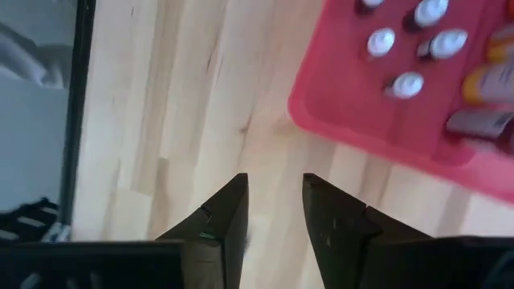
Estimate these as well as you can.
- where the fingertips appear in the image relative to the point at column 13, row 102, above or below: Below
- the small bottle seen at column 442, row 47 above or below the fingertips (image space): Above
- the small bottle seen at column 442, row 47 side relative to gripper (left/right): Right
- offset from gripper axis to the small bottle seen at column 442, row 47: Right 130 millimeters, up 55 millimeters
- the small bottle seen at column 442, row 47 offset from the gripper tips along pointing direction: 113 millimeters
